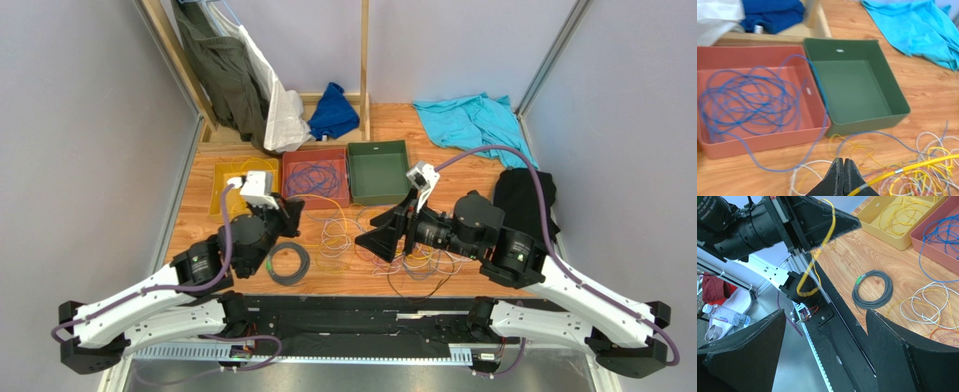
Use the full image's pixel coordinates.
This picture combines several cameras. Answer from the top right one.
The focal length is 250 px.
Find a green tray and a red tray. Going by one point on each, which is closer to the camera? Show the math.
Green tray: pixel (867, 123), depth ≈ 47.9 cm
Red tray: pixel (763, 145), depth ≈ 40.8 cm
Depths: 40.8 < 47.9
Answer: red tray
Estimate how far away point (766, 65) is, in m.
0.50
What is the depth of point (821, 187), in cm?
10.1
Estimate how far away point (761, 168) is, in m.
0.41
